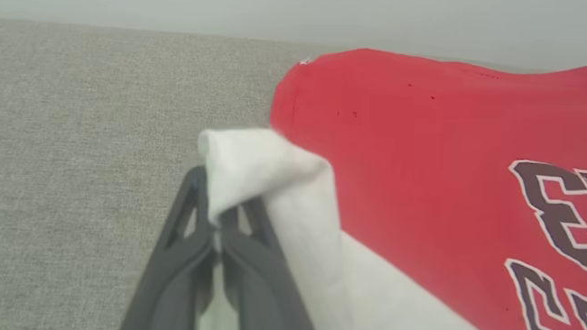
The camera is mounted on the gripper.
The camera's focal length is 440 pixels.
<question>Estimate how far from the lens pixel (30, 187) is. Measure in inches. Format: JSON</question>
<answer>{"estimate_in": 8.0}</answer>
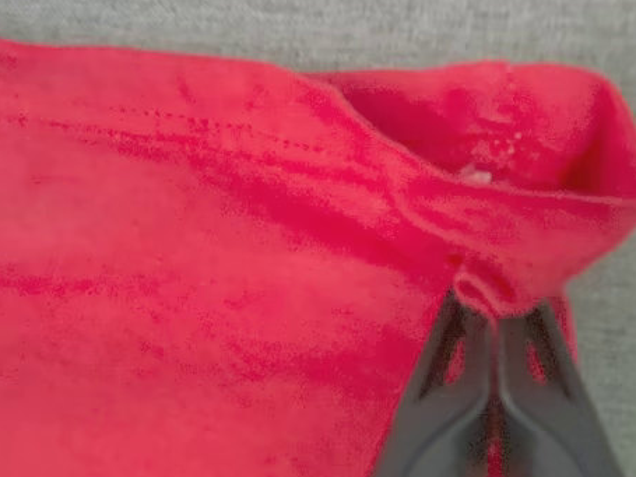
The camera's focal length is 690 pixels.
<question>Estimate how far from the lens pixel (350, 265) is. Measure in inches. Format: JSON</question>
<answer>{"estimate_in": 5.1}</answer>
